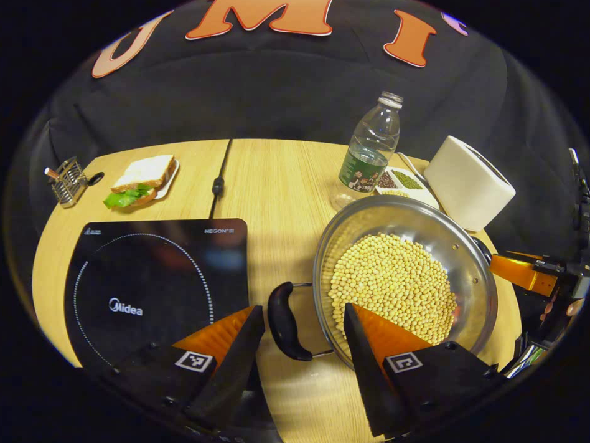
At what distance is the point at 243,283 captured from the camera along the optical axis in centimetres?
18.7

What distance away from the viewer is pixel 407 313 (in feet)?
0.675

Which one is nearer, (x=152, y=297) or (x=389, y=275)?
(x=152, y=297)

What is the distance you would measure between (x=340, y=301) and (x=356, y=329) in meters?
0.114

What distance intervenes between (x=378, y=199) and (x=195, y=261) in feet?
0.786

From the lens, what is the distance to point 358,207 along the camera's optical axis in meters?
0.231

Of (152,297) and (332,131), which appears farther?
(332,131)

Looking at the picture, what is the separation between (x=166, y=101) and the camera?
0.367 metres

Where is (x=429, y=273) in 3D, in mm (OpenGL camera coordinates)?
(207, -90, -246)

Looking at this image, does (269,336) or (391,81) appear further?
(391,81)

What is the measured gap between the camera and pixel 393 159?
0.517 m

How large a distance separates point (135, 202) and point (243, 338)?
31.4 cm

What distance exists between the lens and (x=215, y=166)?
38.1cm

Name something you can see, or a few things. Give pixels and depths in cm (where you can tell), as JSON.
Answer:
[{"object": "black induction cooktop", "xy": [151, 277], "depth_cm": 16.9}, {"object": "wire holder", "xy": [65, 181]}, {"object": "steel pot", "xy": [462, 258], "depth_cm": 23.1}, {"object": "white toaster", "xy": [468, 181]}, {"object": "water bottle", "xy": [369, 152]}, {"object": "plate", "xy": [167, 185], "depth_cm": 30.9}]

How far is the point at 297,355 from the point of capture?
0.139 meters

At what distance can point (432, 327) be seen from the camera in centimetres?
18.7

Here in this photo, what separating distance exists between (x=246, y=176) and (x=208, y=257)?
22.4cm

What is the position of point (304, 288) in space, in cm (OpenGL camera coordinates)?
(1.2, -9.6, -23.7)
